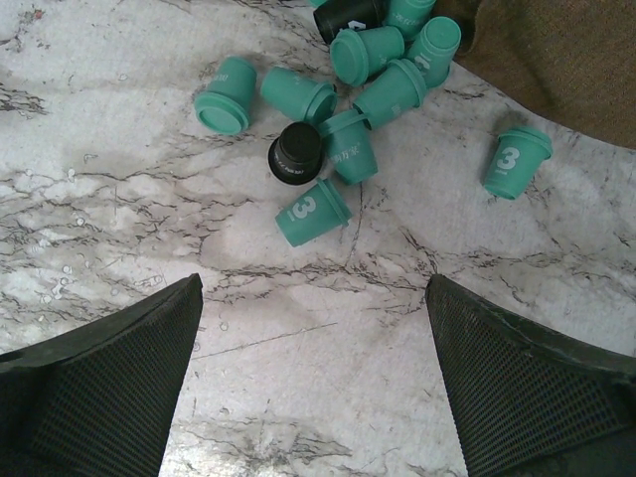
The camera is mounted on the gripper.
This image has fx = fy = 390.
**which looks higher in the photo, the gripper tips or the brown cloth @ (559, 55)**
the brown cloth @ (559, 55)

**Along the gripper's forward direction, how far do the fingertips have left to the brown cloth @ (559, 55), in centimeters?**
14.8 centimeters

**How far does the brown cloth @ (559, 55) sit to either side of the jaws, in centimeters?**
right 14.6 centimeters

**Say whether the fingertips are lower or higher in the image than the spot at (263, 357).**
higher

